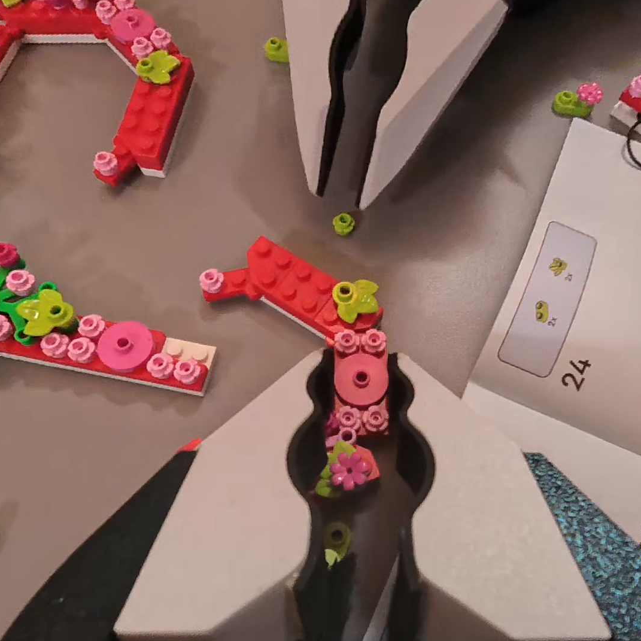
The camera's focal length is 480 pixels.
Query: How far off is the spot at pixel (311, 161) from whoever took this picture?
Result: 165 mm
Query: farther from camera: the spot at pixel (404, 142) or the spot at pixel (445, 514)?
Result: The spot at pixel (404, 142)
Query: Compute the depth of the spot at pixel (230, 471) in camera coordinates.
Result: 88 mm
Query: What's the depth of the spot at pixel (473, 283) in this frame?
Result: 168 mm
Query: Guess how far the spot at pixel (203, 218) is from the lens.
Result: 184 mm
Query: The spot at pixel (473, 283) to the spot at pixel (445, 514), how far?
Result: 108 mm
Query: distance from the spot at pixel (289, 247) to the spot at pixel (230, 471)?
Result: 104 mm
